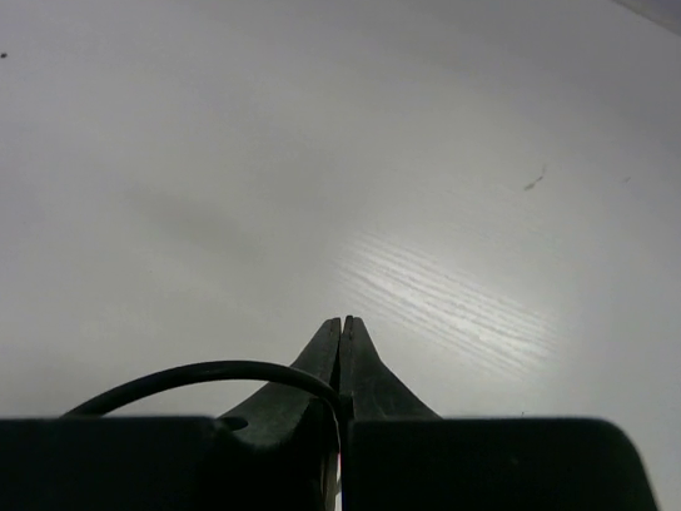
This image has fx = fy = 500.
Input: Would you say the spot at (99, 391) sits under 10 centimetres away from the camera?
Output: no
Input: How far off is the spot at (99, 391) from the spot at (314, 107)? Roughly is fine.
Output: approximately 24 centimetres
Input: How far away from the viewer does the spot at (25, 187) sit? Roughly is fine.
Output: approximately 34 centimetres
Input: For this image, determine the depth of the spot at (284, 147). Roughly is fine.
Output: approximately 36 centimetres
